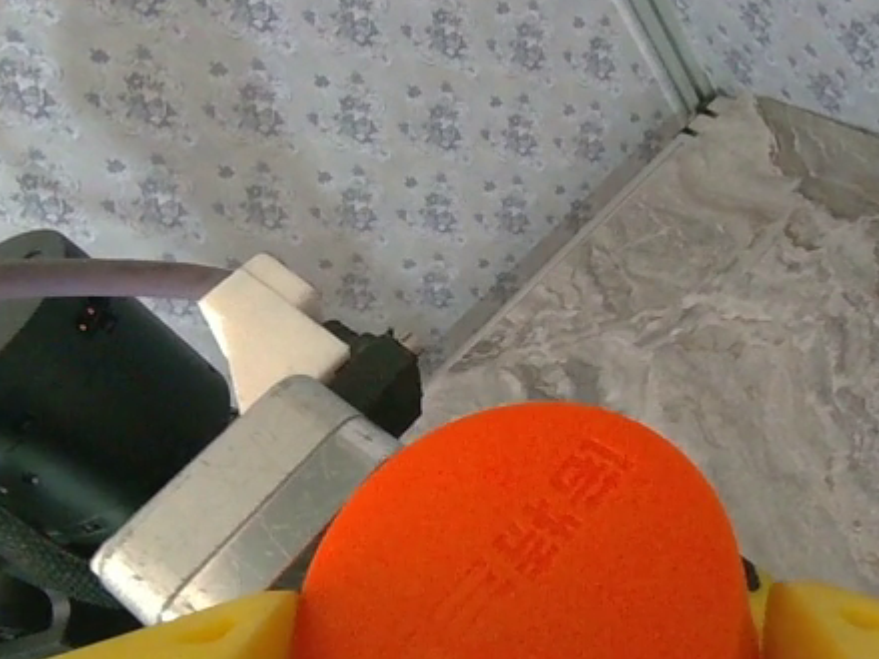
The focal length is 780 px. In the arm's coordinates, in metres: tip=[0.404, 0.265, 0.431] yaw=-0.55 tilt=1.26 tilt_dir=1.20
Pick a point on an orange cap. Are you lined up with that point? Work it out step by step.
Orange cap: pixel (523, 627)
Going straight down, the gripper lands at: (538, 623)
Gap right in the image: about 0.005 m
Gap up in the image: about -0.005 m
Image right, in the arm's axes = (cos(yaw), sin(yaw)) = (cos(-0.55), sin(-0.55)) = (0.853, -0.523)
Image up, in the arm's axes = (-sin(yaw), cos(yaw)) = (0.523, 0.853)
Move = gap right * image right + gap up * image up = 0.005 * (0.853, -0.523) + (-0.005) * (0.523, 0.853) = (0.002, -0.007) m
New position = tip + move = (0.404, 0.265) + (0.002, -0.007) = (0.406, 0.258) m
Distance to move = sqrt(0.002^2 + (-0.007)^2) = 0.007 m
Lined up (within 0.02 m)? 0.007 < 0.02, so yes
